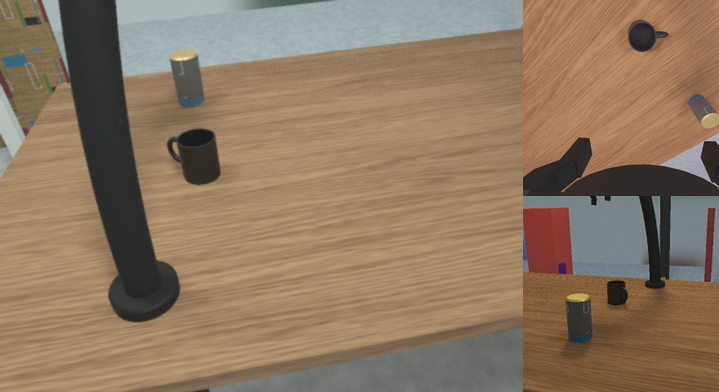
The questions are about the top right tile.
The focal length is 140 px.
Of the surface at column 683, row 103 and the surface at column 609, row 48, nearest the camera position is the surface at column 609, row 48.
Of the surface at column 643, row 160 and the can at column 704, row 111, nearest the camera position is the can at column 704, row 111.
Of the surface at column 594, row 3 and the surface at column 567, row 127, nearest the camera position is the surface at column 594, row 3.
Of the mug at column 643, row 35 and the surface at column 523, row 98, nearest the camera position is the mug at column 643, row 35.
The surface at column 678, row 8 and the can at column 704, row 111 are 31.3 centimeters apart.
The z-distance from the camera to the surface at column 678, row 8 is 35.4 centimeters.
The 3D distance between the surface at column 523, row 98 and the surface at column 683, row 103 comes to 57.7 centimeters.
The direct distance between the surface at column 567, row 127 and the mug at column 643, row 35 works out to 46.3 centimeters.
